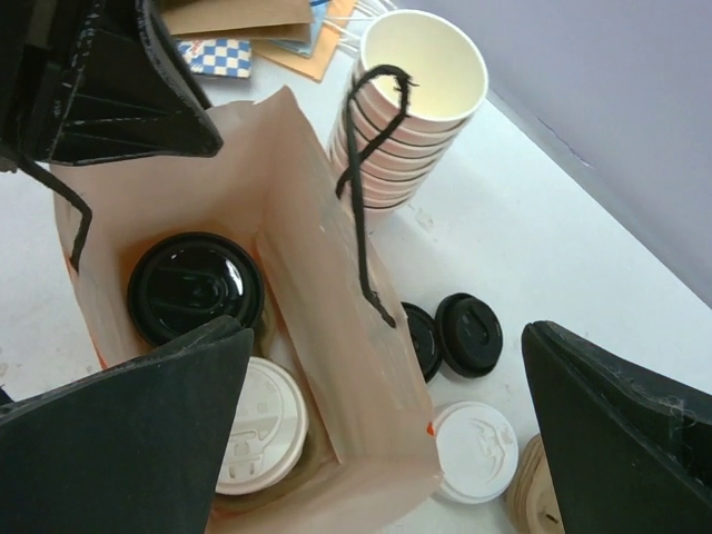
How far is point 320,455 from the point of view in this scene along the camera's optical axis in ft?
1.342

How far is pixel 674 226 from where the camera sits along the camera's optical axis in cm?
58.4

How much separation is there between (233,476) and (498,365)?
0.310 m

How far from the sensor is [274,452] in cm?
32.0

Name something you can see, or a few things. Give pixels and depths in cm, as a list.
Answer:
- white-lidded cup (259, 429): 32.5 cm
- black-lidded cup (191, 287): 33.2 cm

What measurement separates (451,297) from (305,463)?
212mm

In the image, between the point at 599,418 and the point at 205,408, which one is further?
the point at 205,408

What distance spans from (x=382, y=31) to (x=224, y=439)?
270mm

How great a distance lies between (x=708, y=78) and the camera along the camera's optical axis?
45.1cm

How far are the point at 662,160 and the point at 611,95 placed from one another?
10.0 centimetres

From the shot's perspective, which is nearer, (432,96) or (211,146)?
(211,146)

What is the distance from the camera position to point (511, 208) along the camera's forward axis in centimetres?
58.3

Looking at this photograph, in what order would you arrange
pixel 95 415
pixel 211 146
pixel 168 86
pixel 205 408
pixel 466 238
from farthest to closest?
1. pixel 466 238
2. pixel 211 146
3. pixel 168 86
4. pixel 205 408
5. pixel 95 415

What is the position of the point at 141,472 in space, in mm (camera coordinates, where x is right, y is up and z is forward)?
(-38, -37, 89)

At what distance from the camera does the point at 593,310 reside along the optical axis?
56.1cm

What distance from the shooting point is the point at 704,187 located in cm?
52.4

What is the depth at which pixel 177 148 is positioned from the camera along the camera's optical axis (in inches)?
9.10

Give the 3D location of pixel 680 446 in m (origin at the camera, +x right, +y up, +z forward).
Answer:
(0.046, -0.026, 0.065)
